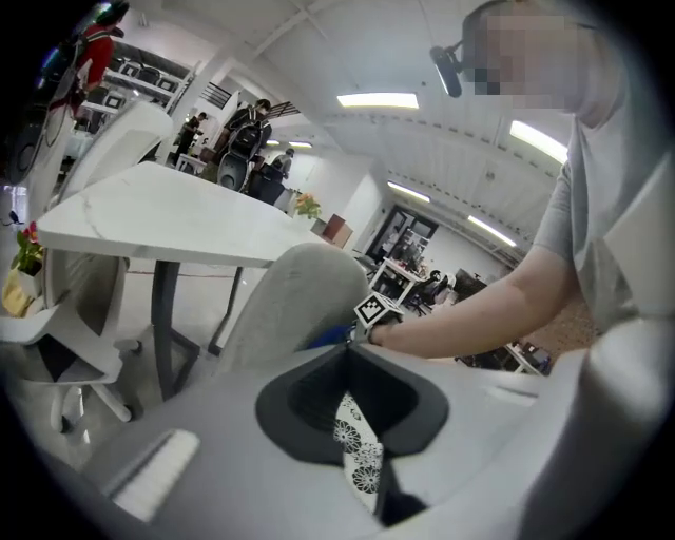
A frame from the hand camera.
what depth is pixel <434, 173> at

2.86m.

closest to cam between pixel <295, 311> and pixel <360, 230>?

Pixel <295, 311>.

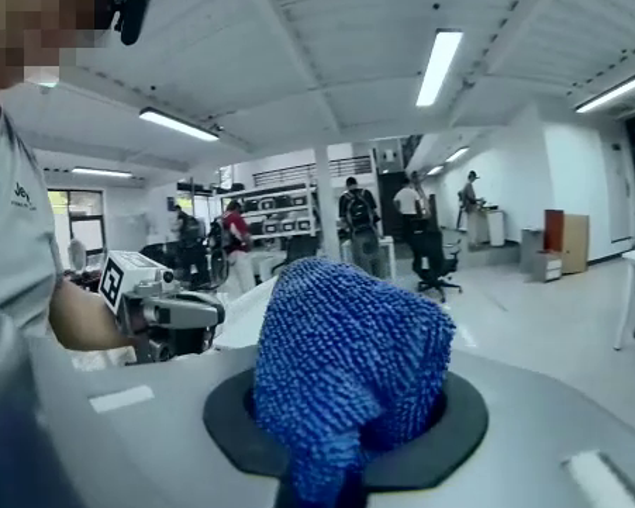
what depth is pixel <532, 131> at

1.91m.

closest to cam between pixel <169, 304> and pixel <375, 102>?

Pixel <169, 304>.

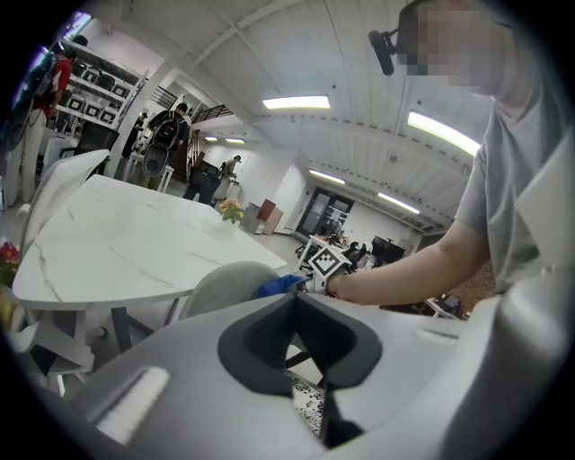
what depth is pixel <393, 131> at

1.57m.

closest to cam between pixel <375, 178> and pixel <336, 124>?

Pixel <336, 124>.

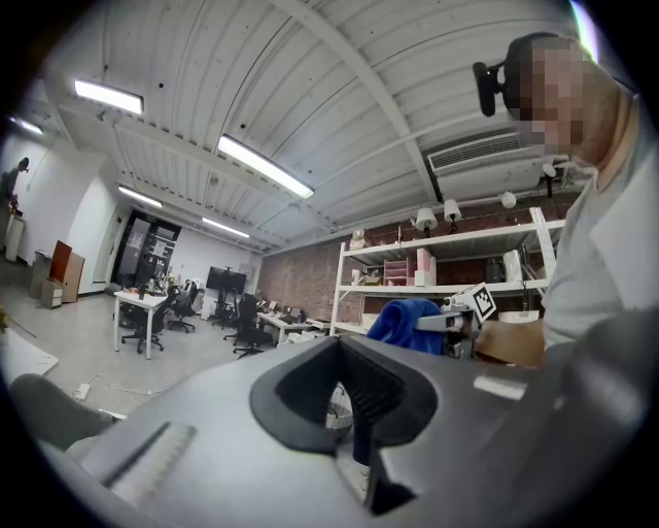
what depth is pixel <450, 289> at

1.08m.

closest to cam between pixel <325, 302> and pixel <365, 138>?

Pixel <365, 138>.

